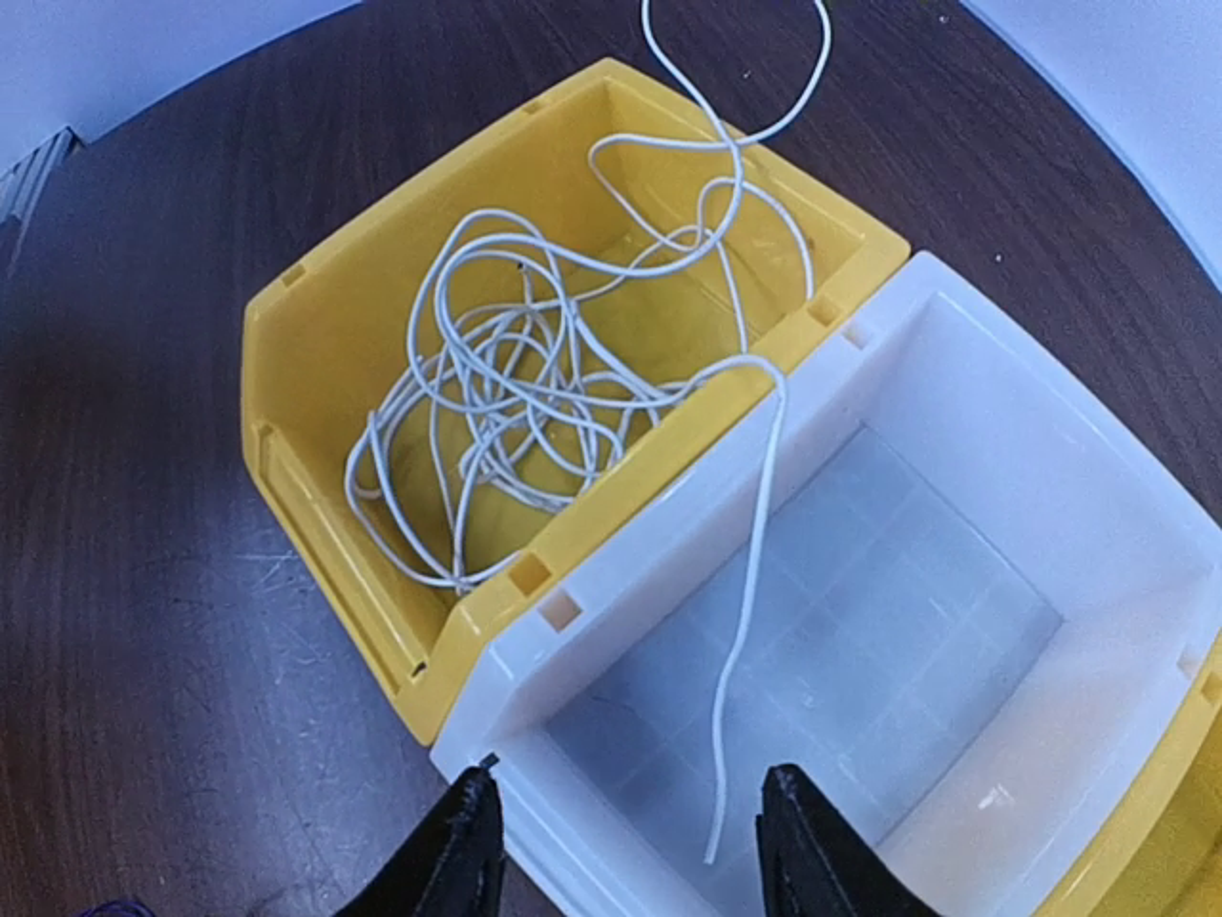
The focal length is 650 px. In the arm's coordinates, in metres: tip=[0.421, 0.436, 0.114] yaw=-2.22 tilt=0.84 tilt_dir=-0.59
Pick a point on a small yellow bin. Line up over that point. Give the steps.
Small yellow bin: pixel (325, 358)
Spot straight below the gripper: (652, 769)
Error right in the image ≈ -0.093 m
Error up in the image ≈ 0.115 m
Image right, in the arm's axes = (cos(yaw), sin(yaw)) = (cos(-2.22), sin(-2.22)) = (-0.605, -0.797)
Image up, in the arm's axes = (-sin(yaw), cos(yaw)) = (0.797, -0.605)
Move = error right × image right + error up × image up = -0.093 × (-0.605, -0.797) + 0.115 × (0.797, -0.605) = (0.148, 0.005) m
Goal = tip + move = (0.421, 0.436) + (0.148, 0.005) = (0.569, 0.441) m
Distance to move = √(0.148² + 0.005²) = 0.148 m
Lined up before the move (within 0.02 m)? 0.148 ≥ 0.02, so no
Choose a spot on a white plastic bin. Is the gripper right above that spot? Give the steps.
White plastic bin: pixel (990, 610)
Spot straight below the gripper: (652, 769)
Error right in the image ≈ 0.112 m
Error up in the image ≈ 0.041 m
Image right, in the arm's axes = (cos(yaw), sin(yaw)) = (cos(-2.22), sin(-2.22)) = (-0.605, -0.797)
Image up, in the arm's axes = (-sin(yaw), cos(yaw)) = (0.797, -0.605)
Move = error right × image right + error up × image up = 0.112 × (-0.605, -0.797) + 0.041 × (0.797, -0.605) = (-0.035, -0.114) m
Goal = tip + move = (0.421, 0.436) + (-0.035, -0.114) = (0.386, 0.322) m
Distance to move = √((-0.035)² + (-0.114)²) = 0.119 m
Lined up (within 0.02 m)? 0.119 ≥ 0.02, so no
